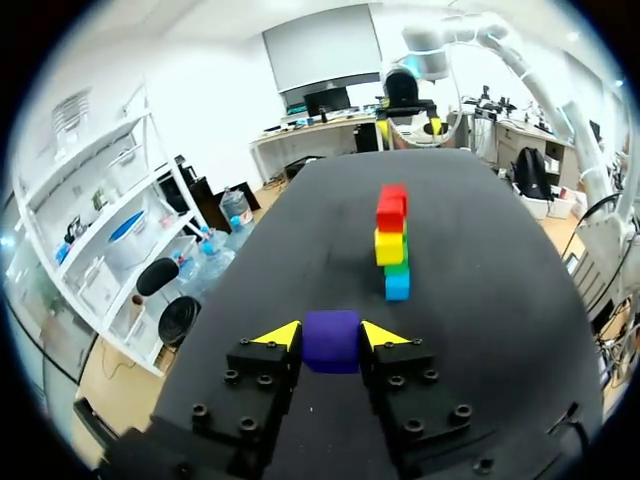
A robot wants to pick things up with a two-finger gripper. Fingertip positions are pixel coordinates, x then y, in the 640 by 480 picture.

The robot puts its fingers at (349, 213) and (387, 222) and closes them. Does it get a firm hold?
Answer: No

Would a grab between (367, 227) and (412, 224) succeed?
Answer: Yes

